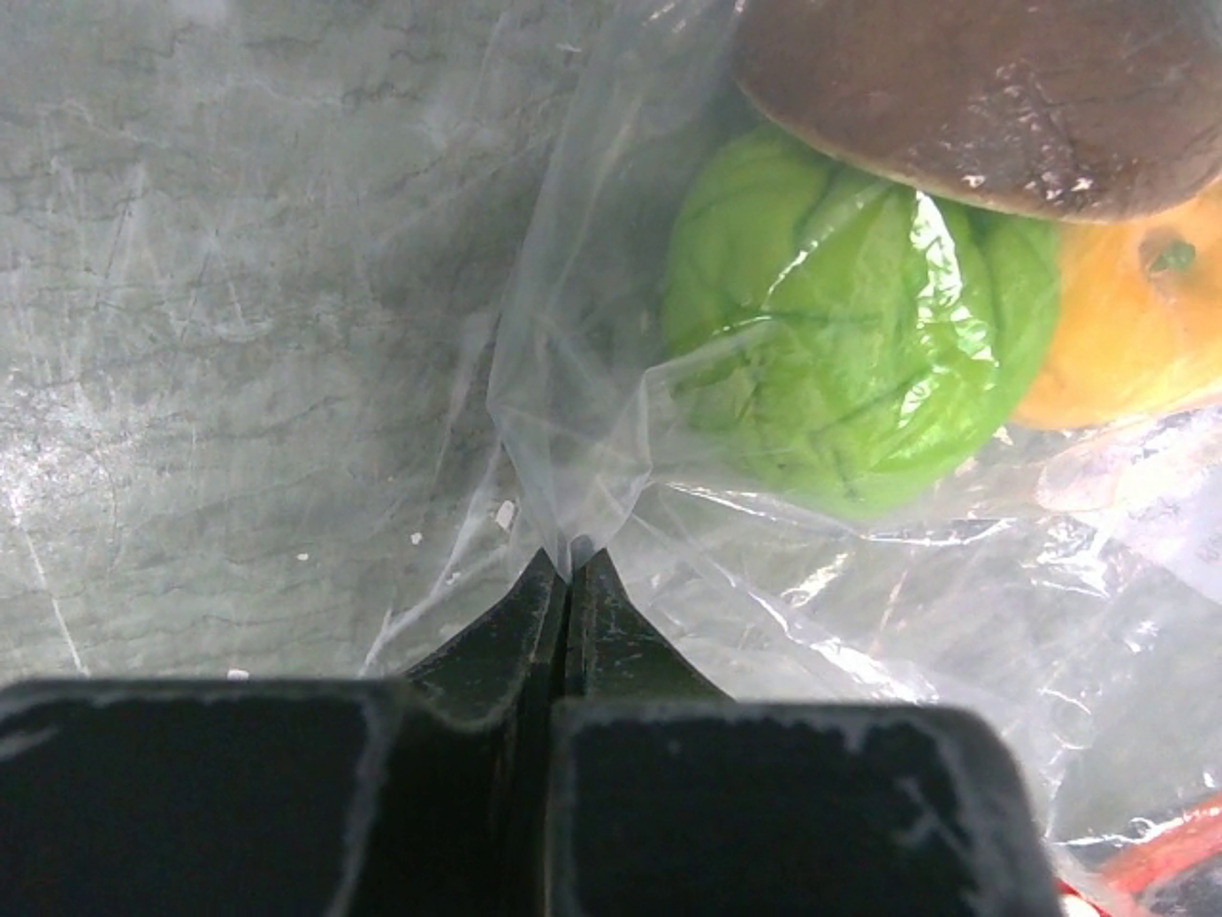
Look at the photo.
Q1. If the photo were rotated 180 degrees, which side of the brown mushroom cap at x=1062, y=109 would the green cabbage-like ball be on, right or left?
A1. Right.

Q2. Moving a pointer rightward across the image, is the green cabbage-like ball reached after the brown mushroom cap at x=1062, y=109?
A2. No.

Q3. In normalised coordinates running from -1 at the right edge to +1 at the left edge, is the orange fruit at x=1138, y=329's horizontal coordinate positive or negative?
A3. Negative.

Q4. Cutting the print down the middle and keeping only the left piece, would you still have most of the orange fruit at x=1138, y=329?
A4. No.

